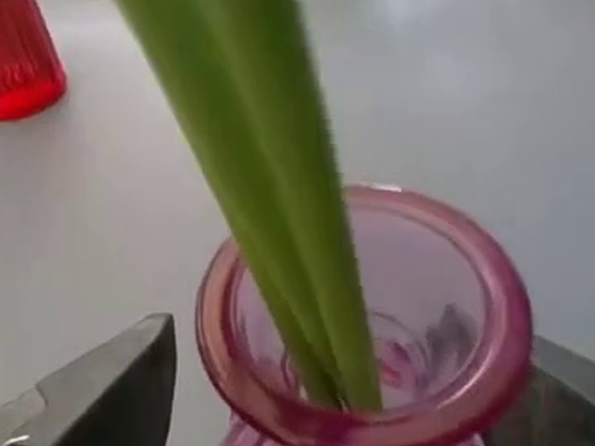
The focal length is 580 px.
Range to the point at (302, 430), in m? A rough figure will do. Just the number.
0.07
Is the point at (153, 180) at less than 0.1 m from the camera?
no
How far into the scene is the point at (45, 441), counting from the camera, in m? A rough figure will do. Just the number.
0.06
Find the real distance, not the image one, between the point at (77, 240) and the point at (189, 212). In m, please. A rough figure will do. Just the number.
0.04
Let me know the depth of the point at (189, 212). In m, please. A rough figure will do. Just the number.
0.23
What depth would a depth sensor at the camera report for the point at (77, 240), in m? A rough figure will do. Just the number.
0.22
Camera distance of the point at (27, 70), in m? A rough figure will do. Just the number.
0.27
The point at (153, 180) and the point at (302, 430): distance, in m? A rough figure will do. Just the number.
0.19
